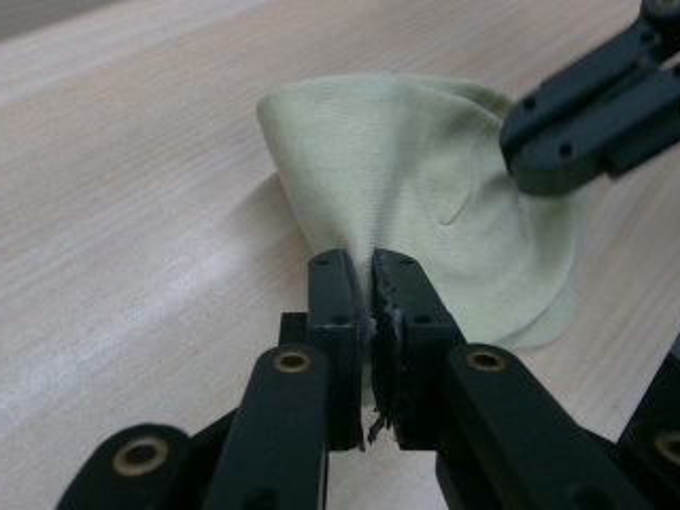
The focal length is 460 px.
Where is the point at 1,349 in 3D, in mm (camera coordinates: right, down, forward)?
(-79, 22, 104)

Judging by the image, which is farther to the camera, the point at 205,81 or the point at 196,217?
the point at 205,81

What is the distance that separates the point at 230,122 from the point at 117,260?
57mm

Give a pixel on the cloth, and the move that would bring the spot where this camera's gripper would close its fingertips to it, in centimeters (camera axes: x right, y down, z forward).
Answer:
(404, 168), offset (1.3, -3.2, 1.7)

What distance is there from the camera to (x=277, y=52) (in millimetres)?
166

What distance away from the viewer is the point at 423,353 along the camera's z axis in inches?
2.67

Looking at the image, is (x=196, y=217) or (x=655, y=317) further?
(x=655, y=317)

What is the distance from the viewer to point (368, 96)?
11.1cm

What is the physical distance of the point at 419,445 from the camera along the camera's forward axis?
0.232ft

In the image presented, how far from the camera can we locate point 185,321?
119 mm

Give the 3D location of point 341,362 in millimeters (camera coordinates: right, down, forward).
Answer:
(0, 16, 70)

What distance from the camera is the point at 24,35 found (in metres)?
0.139

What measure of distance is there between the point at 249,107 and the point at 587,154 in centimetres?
10.1

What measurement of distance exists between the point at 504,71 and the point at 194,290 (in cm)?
16.0

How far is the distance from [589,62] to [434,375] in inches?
3.49

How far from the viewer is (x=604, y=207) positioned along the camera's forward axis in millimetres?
182

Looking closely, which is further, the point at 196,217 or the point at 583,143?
the point at 196,217

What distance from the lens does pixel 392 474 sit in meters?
0.118
